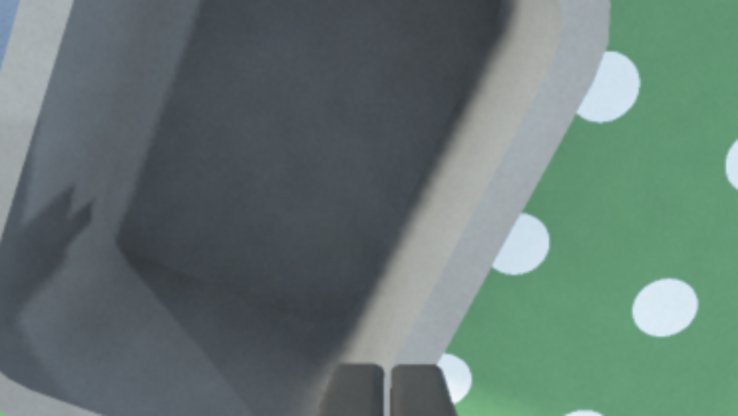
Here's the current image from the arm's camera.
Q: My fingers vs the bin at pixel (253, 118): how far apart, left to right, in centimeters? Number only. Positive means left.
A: +3
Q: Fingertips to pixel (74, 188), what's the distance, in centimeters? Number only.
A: 7
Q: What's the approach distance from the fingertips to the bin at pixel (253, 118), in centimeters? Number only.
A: 6
